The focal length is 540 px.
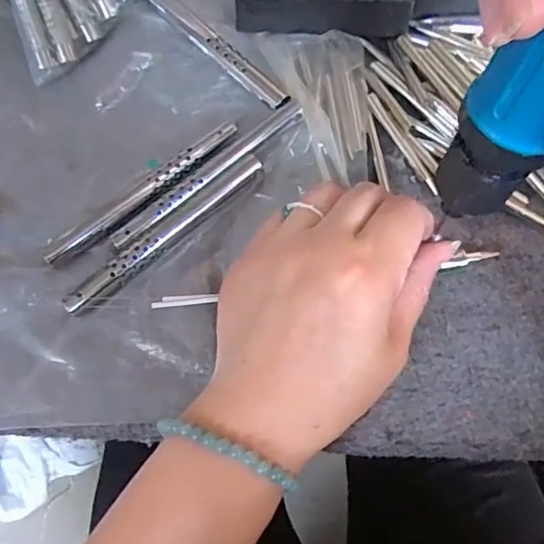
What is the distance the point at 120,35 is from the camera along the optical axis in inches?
11.13

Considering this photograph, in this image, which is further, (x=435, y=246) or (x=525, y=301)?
(x=525, y=301)

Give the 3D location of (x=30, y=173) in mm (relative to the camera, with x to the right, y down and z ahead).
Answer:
(-118, -49, 263)

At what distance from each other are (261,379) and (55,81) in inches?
7.55

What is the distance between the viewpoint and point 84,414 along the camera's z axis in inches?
9.22

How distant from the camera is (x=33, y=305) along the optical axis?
0.806 feet

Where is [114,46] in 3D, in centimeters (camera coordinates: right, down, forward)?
(-8.3, -11.9, 28.3)

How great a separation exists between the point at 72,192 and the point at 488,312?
20.6 centimetres

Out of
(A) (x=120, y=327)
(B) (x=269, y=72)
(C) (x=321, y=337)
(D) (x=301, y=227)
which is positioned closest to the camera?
(C) (x=321, y=337)

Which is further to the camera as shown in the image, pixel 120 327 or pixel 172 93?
pixel 172 93

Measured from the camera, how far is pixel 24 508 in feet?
2.44

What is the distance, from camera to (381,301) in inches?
7.48

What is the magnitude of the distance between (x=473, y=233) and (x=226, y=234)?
118 millimetres

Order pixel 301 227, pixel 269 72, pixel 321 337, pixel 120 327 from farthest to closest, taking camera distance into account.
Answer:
pixel 269 72 → pixel 120 327 → pixel 301 227 → pixel 321 337

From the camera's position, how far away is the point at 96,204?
0.26 m

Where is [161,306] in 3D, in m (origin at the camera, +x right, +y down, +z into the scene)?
(-0.049, 0.015, 0.238)

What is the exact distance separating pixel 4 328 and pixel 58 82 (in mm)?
128

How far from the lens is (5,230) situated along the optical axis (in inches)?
10.17

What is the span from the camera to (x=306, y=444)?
0.641ft

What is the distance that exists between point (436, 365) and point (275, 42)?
180mm

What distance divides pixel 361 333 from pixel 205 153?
4.90 inches

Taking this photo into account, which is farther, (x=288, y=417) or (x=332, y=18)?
(x=332, y=18)

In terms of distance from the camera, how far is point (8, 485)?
2.397ft
